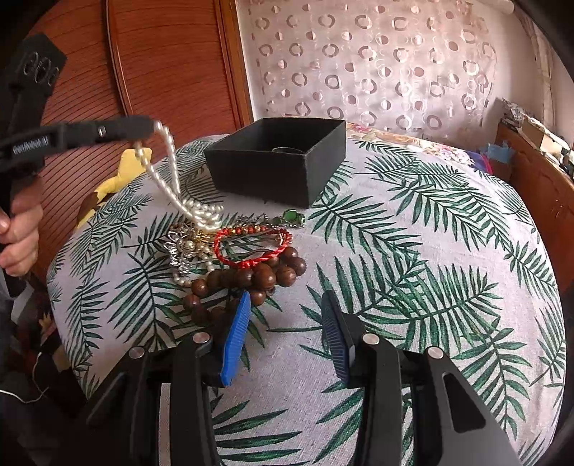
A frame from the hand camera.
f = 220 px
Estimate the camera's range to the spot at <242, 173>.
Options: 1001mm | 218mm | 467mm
218mm
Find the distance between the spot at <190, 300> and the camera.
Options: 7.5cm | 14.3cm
14.3cm
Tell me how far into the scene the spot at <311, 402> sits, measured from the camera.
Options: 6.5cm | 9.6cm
9.6cm
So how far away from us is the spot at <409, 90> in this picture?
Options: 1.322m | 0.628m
1.322m
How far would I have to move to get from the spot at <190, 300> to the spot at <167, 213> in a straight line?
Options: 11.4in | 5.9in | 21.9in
5.9in
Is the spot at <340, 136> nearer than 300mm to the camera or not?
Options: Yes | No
Yes
